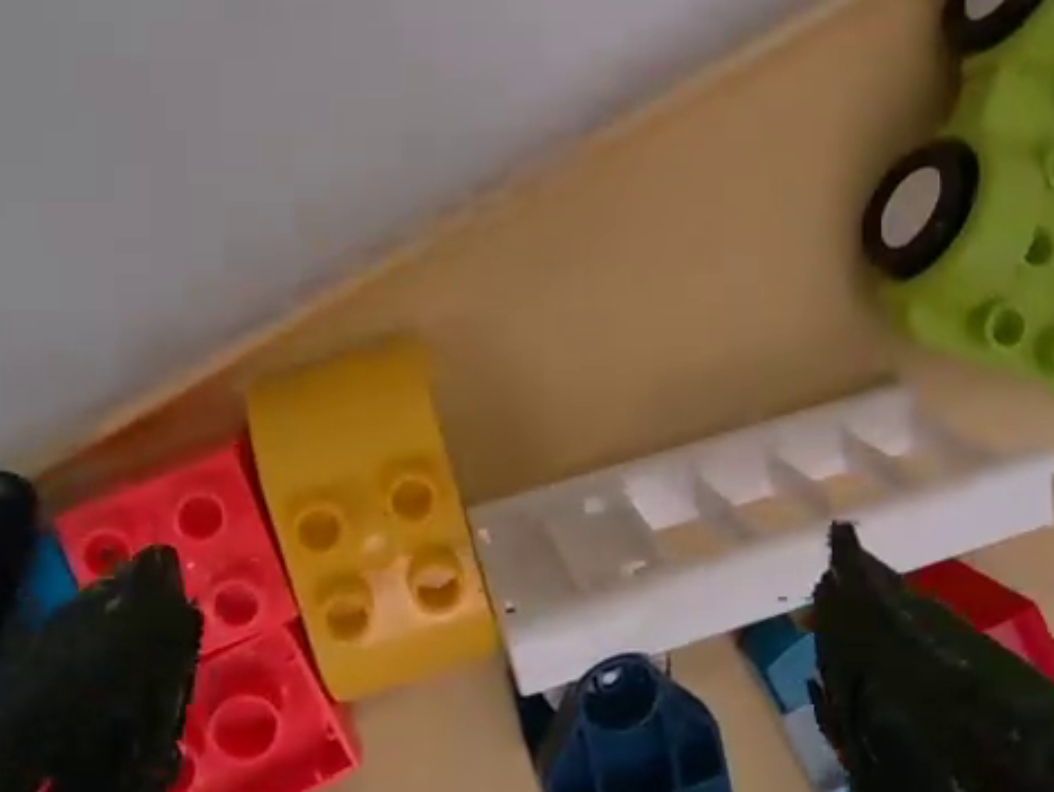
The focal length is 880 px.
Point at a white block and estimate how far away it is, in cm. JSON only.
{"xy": [586, 571], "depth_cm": 14.7}
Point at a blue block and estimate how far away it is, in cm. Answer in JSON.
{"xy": [631, 743], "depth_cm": 14.6}
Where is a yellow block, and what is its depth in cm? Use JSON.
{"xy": [355, 476], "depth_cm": 15.1}
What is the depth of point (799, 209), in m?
0.182
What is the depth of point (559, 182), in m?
0.175
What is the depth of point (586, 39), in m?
0.173
